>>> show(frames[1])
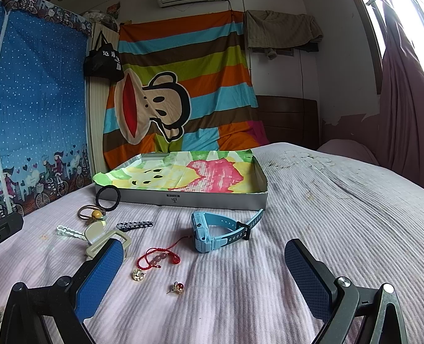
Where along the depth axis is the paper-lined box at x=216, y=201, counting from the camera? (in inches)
12.6 in
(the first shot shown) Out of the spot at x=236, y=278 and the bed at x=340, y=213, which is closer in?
the spot at x=236, y=278
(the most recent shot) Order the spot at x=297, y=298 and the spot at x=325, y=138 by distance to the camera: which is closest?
the spot at x=297, y=298
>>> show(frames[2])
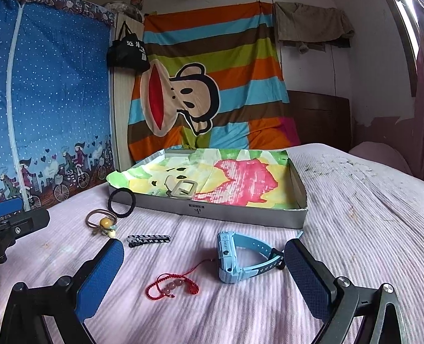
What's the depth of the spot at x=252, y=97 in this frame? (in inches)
56.1 in
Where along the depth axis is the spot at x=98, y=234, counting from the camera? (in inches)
8.9 in
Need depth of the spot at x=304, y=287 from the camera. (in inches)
2.9 in
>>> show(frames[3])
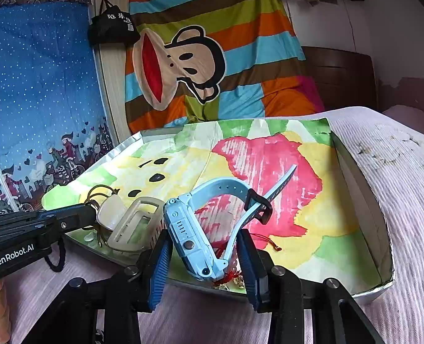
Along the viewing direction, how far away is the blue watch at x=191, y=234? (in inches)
3.7 in
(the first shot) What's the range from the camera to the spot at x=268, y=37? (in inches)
57.3 in
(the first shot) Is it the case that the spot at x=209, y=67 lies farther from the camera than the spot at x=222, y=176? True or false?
true
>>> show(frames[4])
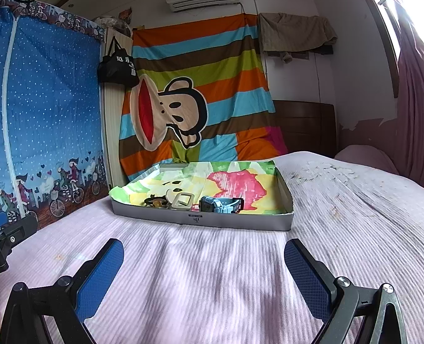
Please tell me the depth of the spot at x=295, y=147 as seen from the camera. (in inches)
63.9 in
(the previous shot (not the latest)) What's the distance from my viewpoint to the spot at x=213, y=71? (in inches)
48.1 in
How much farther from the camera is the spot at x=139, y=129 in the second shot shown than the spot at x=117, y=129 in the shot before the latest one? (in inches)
9.1 in
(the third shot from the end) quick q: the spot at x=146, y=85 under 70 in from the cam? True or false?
true
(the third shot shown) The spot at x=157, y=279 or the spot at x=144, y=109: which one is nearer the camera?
the spot at x=157, y=279
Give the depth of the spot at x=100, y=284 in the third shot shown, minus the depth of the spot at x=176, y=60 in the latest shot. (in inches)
-59.2 in
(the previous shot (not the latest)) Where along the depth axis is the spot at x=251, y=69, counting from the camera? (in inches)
44.4 in
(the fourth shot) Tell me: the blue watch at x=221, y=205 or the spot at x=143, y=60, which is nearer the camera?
the blue watch at x=221, y=205
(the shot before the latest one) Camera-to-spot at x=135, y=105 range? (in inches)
48.4 in
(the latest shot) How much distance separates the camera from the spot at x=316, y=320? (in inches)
4.7 in
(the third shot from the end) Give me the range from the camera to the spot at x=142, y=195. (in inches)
11.6 in
